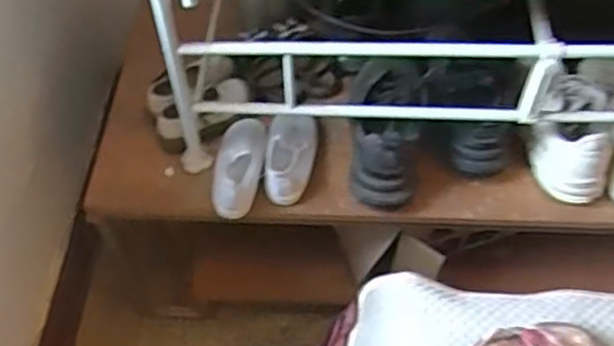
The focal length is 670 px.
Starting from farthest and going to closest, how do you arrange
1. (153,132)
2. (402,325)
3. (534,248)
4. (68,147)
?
(534,248), (68,147), (153,132), (402,325)

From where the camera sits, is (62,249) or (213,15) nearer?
(213,15)

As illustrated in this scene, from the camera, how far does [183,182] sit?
43.59 inches

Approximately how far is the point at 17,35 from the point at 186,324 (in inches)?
27.08

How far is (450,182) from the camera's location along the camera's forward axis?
3.543 ft

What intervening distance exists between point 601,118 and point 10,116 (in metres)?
0.99

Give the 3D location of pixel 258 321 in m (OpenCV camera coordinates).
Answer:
(-0.105, 0.320, 1.448)

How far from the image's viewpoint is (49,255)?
4.251ft

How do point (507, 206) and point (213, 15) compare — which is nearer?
point (507, 206)

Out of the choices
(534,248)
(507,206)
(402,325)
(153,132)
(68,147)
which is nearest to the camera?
(402,325)

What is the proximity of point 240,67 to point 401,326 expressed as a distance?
22.77 inches

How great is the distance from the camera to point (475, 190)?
107.7 cm

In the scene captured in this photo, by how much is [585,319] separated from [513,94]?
0.38 meters

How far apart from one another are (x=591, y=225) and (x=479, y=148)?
8.56 inches

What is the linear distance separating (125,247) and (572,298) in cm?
98.6

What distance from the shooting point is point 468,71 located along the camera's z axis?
1.06m

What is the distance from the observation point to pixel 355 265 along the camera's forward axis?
3.983 ft

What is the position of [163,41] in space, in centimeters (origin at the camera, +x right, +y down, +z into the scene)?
(-19.2, -17.6, 88.6)

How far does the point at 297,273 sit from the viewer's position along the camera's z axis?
1.47m

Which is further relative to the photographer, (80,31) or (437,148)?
(80,31)

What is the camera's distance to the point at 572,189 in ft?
3.43

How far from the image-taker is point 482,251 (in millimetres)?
1520

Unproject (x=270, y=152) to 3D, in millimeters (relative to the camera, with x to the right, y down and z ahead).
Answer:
(-60, -33, 1081)
